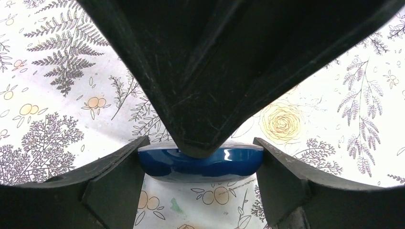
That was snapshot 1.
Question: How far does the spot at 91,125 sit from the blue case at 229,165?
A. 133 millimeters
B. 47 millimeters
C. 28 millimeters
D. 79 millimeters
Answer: A.

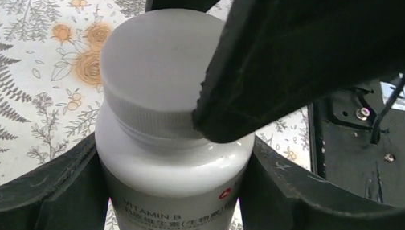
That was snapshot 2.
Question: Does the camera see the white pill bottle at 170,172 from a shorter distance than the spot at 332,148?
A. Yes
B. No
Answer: A.

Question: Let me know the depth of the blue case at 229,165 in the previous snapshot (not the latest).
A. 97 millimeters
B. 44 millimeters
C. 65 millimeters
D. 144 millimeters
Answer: A.

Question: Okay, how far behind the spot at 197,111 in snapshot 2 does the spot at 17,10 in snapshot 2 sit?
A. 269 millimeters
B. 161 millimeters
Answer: A.

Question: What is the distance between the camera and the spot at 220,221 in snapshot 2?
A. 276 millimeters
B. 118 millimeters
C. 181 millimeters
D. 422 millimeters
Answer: B.

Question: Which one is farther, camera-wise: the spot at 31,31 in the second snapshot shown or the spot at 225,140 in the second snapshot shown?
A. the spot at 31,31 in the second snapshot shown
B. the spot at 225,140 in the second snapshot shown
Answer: A.

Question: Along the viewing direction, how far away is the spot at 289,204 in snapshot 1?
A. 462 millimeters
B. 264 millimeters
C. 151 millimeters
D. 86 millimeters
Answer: D.

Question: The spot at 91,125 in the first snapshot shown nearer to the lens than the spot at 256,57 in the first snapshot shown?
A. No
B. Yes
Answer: A.

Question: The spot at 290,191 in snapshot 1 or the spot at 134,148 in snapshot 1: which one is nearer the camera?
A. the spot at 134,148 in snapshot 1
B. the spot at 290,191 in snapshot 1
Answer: B.

